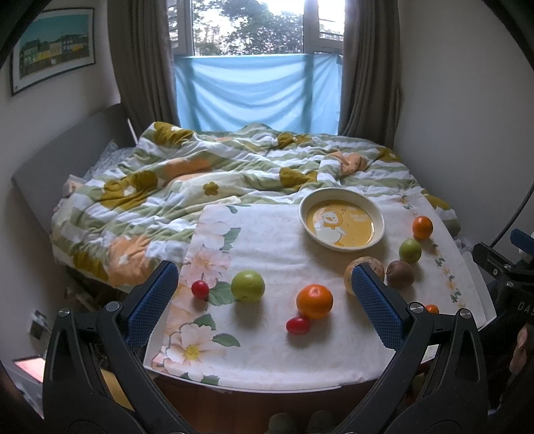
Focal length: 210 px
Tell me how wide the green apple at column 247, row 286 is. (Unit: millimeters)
About 53mm.

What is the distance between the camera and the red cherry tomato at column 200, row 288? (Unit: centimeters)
The camera is 31cm from the red cherry tomato at column 200, row 288.

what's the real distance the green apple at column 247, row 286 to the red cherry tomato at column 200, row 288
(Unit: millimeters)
Approximately 87mm.

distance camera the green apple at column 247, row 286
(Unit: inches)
11in.

